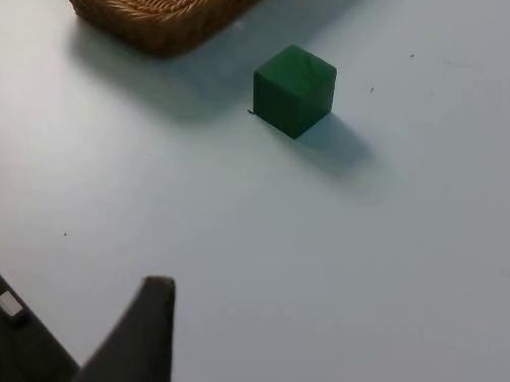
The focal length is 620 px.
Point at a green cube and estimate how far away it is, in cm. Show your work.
Pixel: (295, 81)
Edges: (271, 123), (315, 57)
Size in the image = √((315 - 271)² + (123 - 57)²) = 79 px
Real size ≈ 6.6 cm
Depth = focal length × real size / size in the image = 620 × 6.6 / 79 = 51.8 cm
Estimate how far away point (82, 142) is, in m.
0.533
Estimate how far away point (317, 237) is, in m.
0.460
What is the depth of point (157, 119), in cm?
54.8
